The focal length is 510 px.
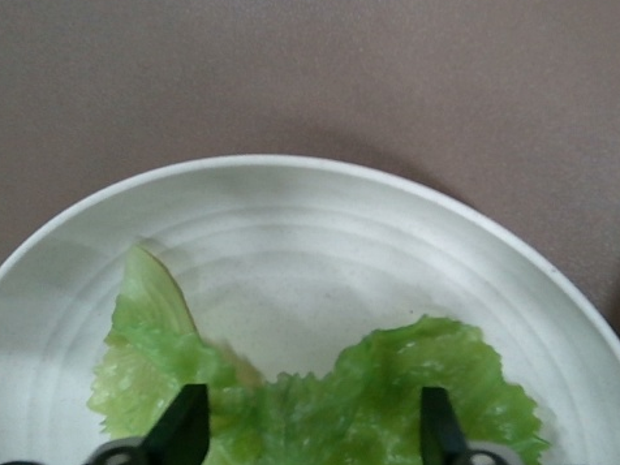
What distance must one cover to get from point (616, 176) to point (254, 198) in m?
0.107

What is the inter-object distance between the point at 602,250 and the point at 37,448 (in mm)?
194

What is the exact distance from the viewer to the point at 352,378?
0.152 metres

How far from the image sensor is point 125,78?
16.4cm

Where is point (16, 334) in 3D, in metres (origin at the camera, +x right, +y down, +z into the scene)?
(-0.090, 0.031, 0.160)

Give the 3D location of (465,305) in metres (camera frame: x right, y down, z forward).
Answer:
(0.047, 0.022, 0.150)

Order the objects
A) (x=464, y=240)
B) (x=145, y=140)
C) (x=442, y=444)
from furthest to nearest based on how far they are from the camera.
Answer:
(x=145, y=140)
(x=464, y=240)
(x=442, y=444)

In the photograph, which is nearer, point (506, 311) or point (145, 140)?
point (506, 311)

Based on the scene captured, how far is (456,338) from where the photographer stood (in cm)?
15.0

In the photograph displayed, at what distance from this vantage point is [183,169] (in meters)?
0.134

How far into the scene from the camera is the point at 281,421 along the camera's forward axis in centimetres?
15.5

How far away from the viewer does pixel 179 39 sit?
0.159m

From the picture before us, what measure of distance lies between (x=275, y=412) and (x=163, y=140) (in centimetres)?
9.3

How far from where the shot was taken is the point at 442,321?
15.2 centimetres

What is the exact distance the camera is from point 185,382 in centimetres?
15.9

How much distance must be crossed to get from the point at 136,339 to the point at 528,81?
142mm

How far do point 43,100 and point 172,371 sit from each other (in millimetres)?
97

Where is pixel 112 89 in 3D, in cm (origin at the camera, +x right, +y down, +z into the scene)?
(-6.3, -4.6, 16.5)

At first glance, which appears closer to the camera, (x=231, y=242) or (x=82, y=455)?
(x=231, y=242)

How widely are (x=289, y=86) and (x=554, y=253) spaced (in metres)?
0.096

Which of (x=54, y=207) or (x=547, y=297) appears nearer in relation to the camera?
(x=547, y=297)

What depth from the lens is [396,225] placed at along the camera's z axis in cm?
14.6

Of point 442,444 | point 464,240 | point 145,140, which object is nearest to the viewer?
point 442,444
